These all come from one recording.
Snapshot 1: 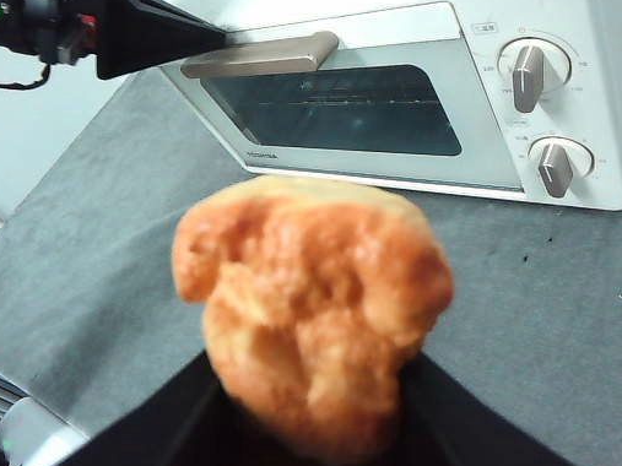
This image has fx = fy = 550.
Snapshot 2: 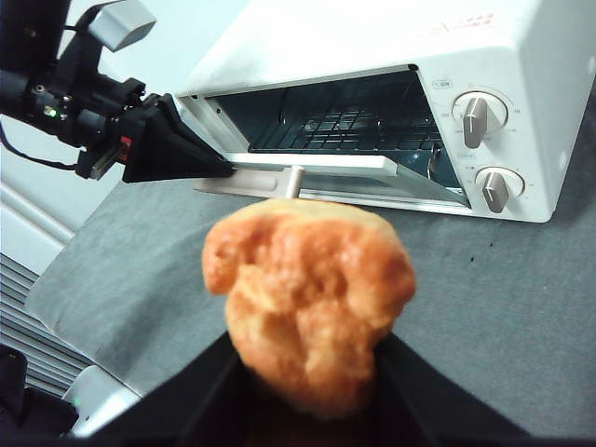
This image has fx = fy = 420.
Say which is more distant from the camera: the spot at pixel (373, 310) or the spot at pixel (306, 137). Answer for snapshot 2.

The spot at pixel (306, 137)

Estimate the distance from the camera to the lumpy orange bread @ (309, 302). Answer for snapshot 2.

About 8.5 cm

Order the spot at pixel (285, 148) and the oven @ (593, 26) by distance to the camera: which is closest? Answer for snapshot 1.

The oven @ (593, 26)

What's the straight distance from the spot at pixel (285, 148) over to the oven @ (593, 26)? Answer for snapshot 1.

About 31.7 cm

